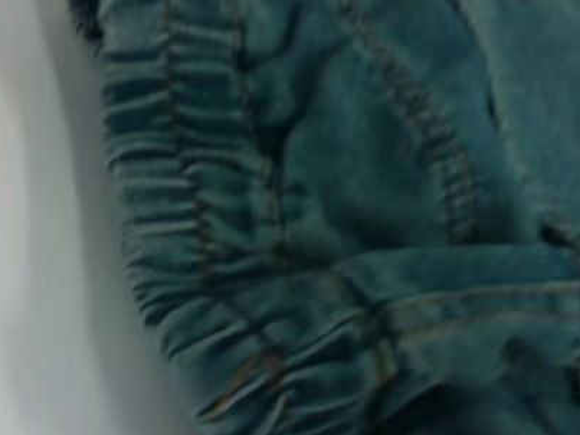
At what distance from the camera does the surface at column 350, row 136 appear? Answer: 260 mm.
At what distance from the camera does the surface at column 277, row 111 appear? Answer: 251 mm.
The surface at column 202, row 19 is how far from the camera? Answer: 243 mm.
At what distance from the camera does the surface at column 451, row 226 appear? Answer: 264 mm.
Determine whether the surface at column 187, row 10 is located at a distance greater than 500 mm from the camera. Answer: No.
